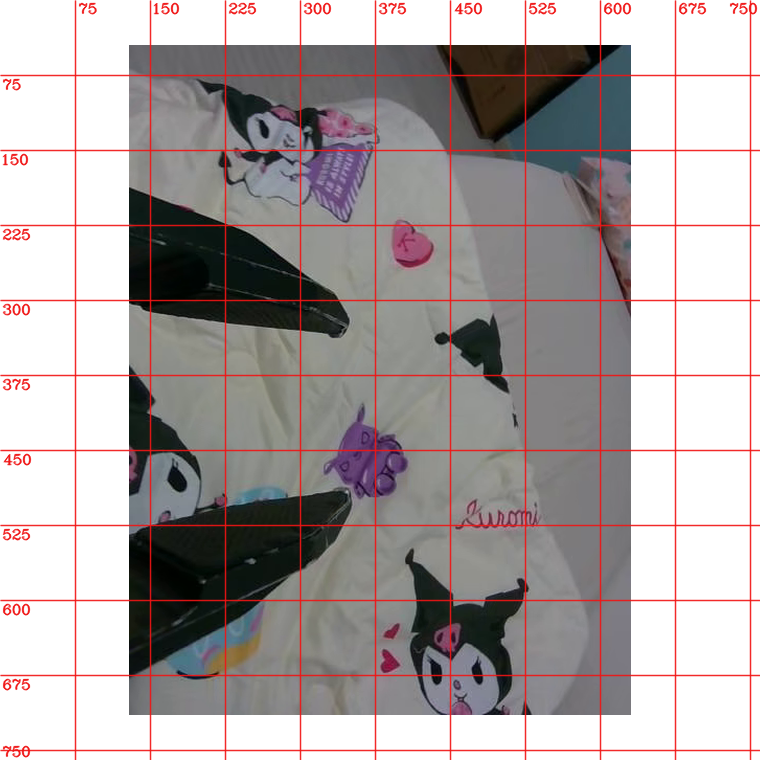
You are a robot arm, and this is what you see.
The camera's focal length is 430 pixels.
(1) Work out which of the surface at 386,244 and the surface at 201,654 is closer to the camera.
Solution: surface at 201,654
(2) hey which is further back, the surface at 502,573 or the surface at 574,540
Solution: surface at 574,540
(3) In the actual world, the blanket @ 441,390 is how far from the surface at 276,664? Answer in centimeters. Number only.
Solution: 35.7
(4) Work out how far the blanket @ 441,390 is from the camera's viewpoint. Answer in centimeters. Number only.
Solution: 57.9
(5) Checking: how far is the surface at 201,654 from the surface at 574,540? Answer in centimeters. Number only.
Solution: 67.6
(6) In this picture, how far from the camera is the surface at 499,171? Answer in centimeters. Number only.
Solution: 84.9
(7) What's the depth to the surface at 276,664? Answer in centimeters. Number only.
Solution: 39.9
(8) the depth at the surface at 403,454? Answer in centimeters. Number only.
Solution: 52.8
